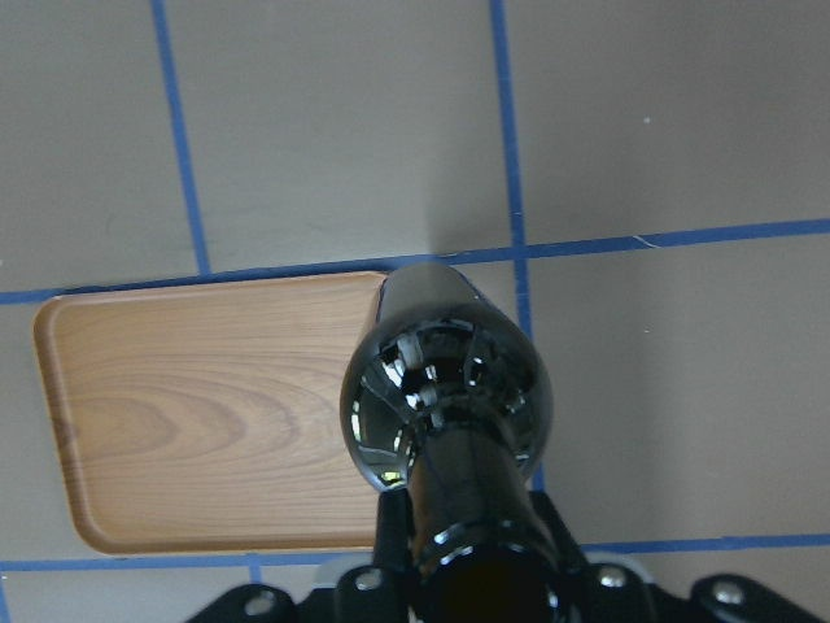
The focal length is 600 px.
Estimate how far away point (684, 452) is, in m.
0.461
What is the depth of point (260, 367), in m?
0.479
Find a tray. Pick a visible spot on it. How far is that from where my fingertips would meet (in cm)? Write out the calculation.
Where the fingertips would meet: at (464, 529), depth: about 16.0 cm
Tray: at (195, 395), depth: about 48.8 cm
Ahead = object depth - fingertip depth = 48.8 - 16.0 = 32.8 cm
Right of the fingertips: about -19.3 cm
Down from the fingertips: about 0.9 cm
Straight-line distance = sqrt(ahead^2 + right^2 + down^2) = sqrt(32.8^2 + (-19.3)^2 + 0.9^2) = 38.1 cm
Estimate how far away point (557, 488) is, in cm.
47.6
